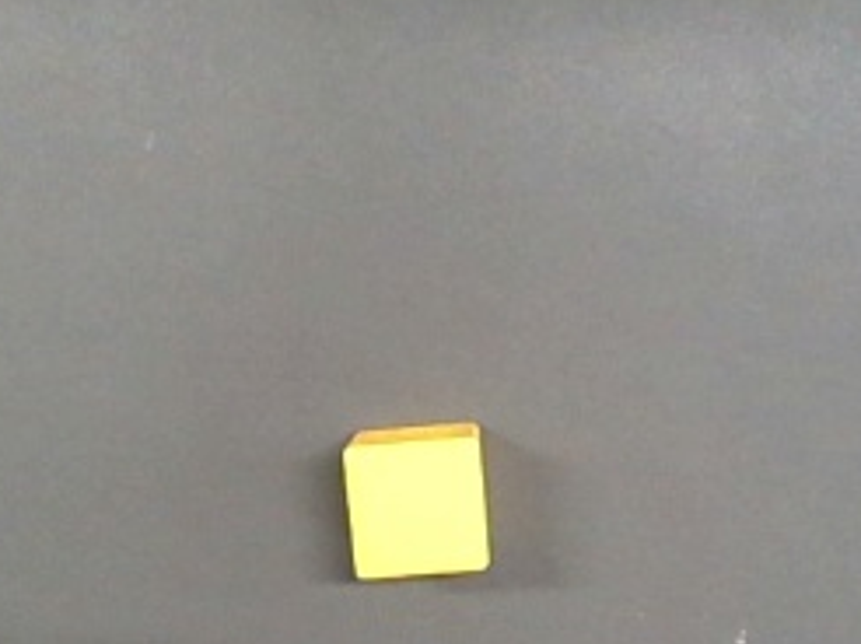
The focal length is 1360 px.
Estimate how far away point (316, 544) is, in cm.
55.8
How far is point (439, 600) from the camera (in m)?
0.560
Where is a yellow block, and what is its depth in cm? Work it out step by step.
Pixel: (414, 481)
Opposite edges: (410, 430), (423, 576)
Apparent size = sqrt((423 - 410)^2 + (576 - 430)^2) = 147 px
Real size: about 5.5 cm
Distance = focal length * real size / apparent size = 1360 * 5.5 / 147 = 50.9 cm
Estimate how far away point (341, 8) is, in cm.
52.1
